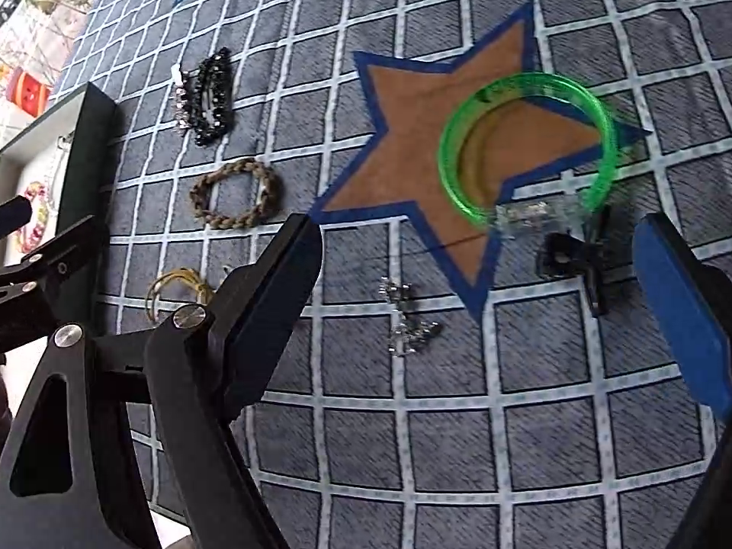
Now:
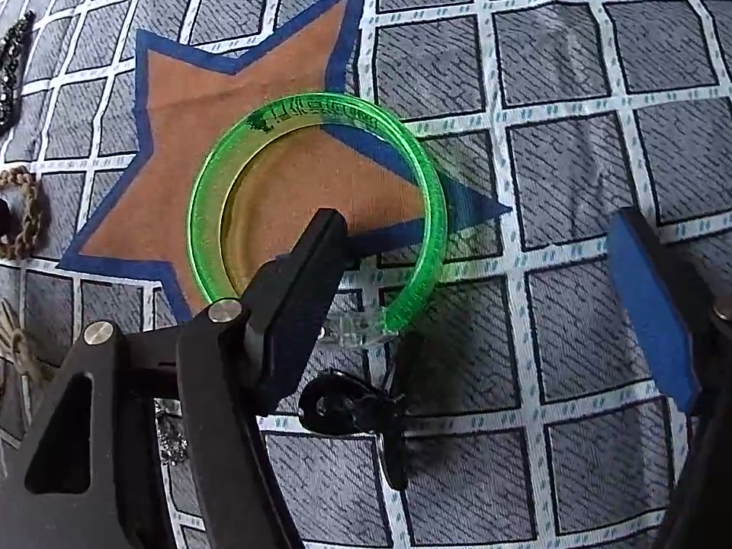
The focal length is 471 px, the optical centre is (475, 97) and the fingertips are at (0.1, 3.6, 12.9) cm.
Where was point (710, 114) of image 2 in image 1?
out of view
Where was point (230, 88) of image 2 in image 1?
[449, 82]
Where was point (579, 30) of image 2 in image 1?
[678, 25]
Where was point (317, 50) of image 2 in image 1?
[511, 53]
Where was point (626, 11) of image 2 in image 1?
[706, 10]
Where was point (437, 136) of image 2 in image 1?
[599, 96]
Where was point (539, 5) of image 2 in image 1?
[650, 12]
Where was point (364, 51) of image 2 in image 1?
[543, 50]
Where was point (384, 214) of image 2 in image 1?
[573, 144]
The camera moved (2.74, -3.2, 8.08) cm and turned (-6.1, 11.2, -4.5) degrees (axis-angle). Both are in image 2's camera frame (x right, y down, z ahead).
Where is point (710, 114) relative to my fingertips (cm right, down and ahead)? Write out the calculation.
Same point in image 1: out of view, so can't triangulate
Depth by eye ≈ 13.5 cm
Right of the camera ≈ 7.4 cm
Down from the camera ≈ 0.5 cm
Offset = (right, down, depth) - fingertips = (7.4, 0.5, 13.5) - (0.1, 3.6, 12.9) = (7.3, -3.1, 0.6) cm
Would closing now pinch that exact spot? no
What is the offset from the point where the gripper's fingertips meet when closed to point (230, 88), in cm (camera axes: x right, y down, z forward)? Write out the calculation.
Same point in image 1: (449, 82)
Lens distortion: too large to triangulate
Depth by eye ≈ 14.7 cm
Right of the camera ≈ -8.5 cm
Down from the camera ≈ -0.3 cm
Offset = (right, down, depth) - fingertips = (-8.5, -0.3, 14.7) - (0.1, 3.6, 12.9) = (-8.6, -3.9, 1.8) cm
Would closing now pinch that exact spot? no
